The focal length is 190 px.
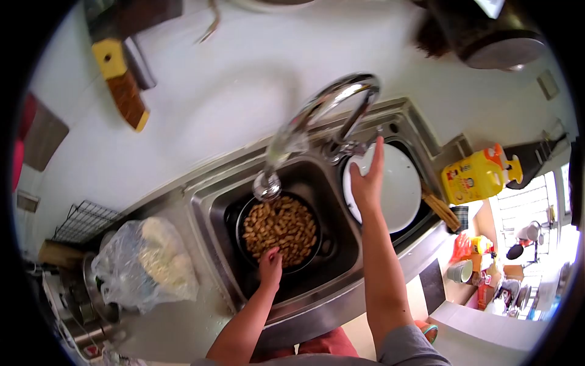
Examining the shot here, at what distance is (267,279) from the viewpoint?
16.79 inches

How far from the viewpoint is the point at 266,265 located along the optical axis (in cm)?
46.1

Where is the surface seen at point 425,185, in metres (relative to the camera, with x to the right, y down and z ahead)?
(0.425, 0.005, 0.525)

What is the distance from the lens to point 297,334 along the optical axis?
389 mm

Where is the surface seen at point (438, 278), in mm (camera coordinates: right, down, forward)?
(1248, 837, 1156)

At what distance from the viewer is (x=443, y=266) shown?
1.187 meters

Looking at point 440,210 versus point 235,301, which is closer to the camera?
point 235,301

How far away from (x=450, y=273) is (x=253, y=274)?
171.8cm

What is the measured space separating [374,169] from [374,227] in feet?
0.367

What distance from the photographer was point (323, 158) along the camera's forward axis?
52.4cm

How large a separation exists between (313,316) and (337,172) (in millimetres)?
410

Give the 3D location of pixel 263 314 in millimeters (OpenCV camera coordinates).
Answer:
(-80, 302, 353)

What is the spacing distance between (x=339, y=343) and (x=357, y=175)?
0.516m

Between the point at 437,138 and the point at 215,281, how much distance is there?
0.809 meters

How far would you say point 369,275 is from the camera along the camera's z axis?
12.74 inches

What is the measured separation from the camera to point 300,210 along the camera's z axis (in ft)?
2.040

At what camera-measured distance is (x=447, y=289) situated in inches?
43.89

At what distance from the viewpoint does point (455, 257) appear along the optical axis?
1194 millimetres

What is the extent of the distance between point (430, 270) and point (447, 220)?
43.23 inches
